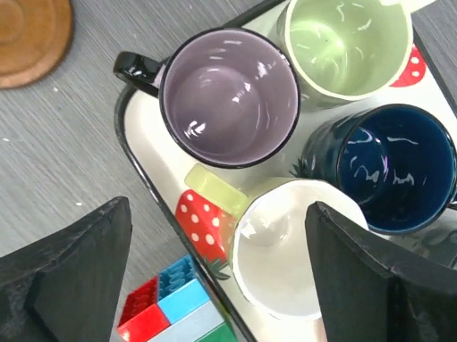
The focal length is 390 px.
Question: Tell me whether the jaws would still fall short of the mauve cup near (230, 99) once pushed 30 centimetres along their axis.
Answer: No

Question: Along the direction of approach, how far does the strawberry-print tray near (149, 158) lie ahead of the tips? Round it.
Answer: About 13 centimetres

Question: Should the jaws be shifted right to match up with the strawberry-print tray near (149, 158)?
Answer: No

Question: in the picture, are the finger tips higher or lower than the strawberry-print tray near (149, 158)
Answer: Lower

